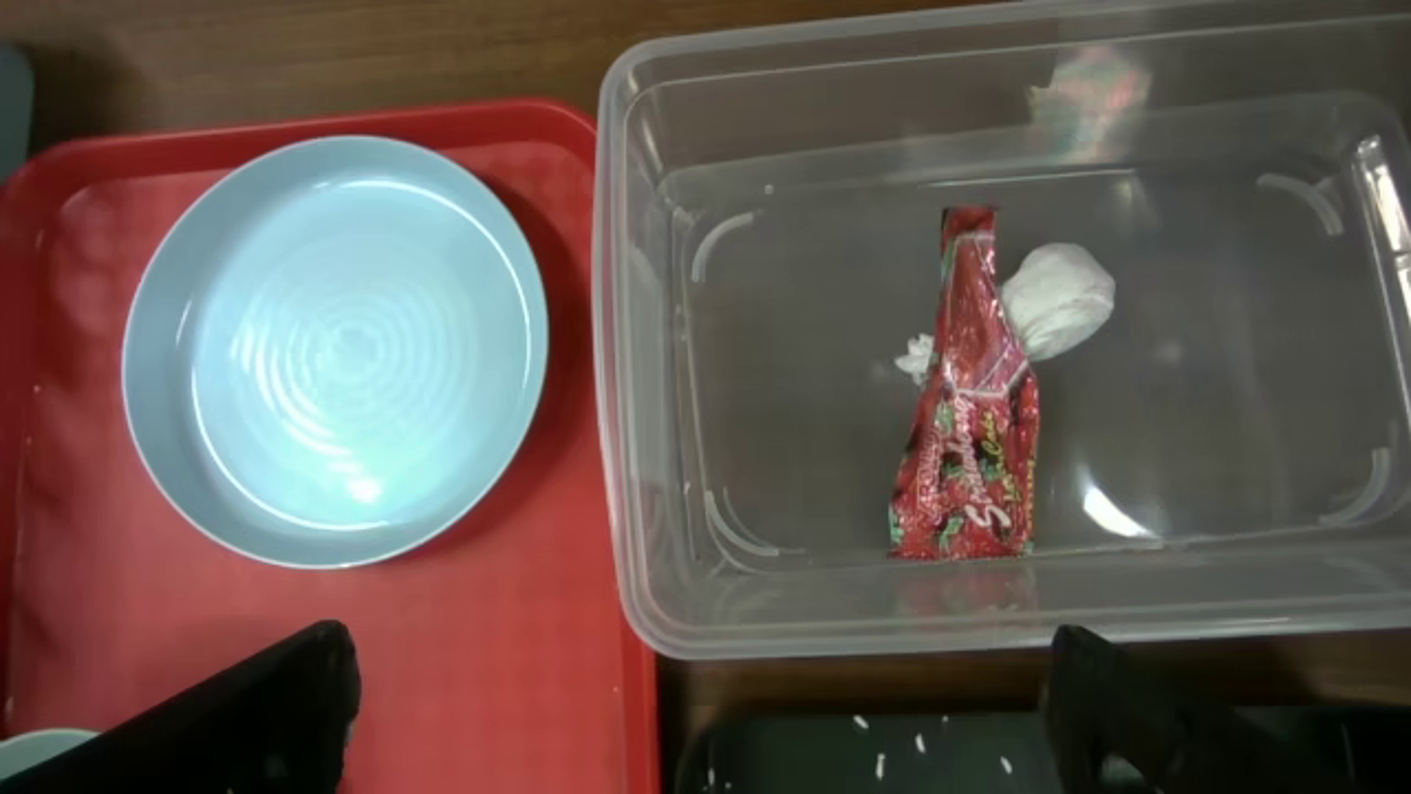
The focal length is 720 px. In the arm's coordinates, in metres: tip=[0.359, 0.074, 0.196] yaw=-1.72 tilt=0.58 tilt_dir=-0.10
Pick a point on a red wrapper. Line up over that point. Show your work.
Red wrapper: pixel (966, 420)
Where the gripper would land: (716, 555)
Gap right in the picture ≈ 0.094 m
Gap up in the picture ≈ 0.053 m
Picture right, in the arm's axes = (cos(yaw), sin(yaw)) = (cos(-1.72), sin(-1.72)) = (-0.149, -0.989)
Picture up, in the arm's axes = (-sin(yaw), cos(yaw)) = (0.989, -0.149)
Move = gap right × picture right + gap up × picture up = 0.094 × (-0.149, -0.989) + 0.053 × (0.989, -0.149) = (0.038, -0.101) m
New position = tip + move = (0.359, 0.074) + (0.038, -0.101) = (0.397, -0.027) m
Distance to move = √(0.038² + (-0.101)²) = 0.108 m
Lined up before the move (within 0.02 m)? 0.108 ≥ 0.02, so no
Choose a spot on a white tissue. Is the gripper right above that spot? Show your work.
White tissue: pixel (1059, 298)
Where the gripper would land: (716, 555)
Gap right in the picture ≈ 0.130 m
Gap up in the picture ≈ 0.097 m
Picture right, in the arm's axes = (cos(yaw), sin(yaw)) = (cos(-1.72), sin(-1.72)) = (-0.149, -0.989)
Picture up, in the arm's axes = (-sin(yaw), cos(yaw)) = (0.989, -0.149)
Move = gap right × picture right + gap up × picture up = 0.130 × (-0.149, -0.989) + 0.097 × (0.989, -0.149) = (0.077, -0.143) m
New position = tip + move = (0.359, 0.074) + (0.077, -0.143) = (0.436, -0.069) m
Distance to move = √(0.077² + (-0.143)²) = 0.162 m
Lined up (within 0.02 m)? 0.162 ≥ 0.02, so no
